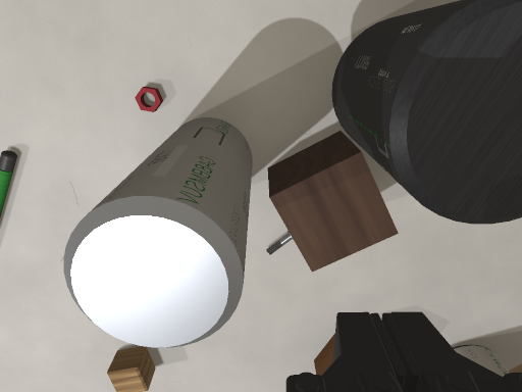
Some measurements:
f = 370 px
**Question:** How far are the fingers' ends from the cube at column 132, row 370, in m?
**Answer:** 0.22 meters

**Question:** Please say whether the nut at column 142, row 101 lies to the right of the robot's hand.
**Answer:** no

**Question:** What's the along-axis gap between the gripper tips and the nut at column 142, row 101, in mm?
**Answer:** 139 millimeters

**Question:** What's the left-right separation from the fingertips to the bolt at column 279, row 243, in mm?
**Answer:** left: 18 millimeters

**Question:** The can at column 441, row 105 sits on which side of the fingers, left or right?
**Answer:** right

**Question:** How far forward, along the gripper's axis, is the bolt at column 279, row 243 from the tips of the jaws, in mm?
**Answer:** 138 millimeters

